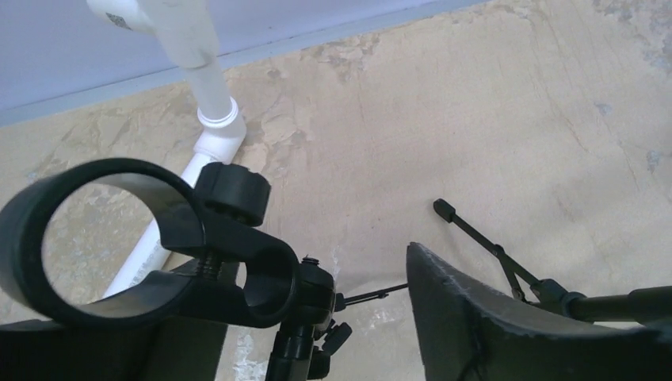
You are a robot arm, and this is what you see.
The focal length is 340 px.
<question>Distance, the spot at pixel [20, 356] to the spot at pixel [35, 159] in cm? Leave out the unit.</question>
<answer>35.8</answer>
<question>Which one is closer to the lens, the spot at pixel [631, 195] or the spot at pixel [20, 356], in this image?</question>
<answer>spot at pixel [20, 356]</answer>
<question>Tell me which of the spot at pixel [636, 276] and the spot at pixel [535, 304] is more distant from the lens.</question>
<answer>spot at pixel [636, 276]</answer>
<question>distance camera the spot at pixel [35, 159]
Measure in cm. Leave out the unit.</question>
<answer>30.9</answer>
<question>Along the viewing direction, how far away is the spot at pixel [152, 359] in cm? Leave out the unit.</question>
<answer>7.8</answer>
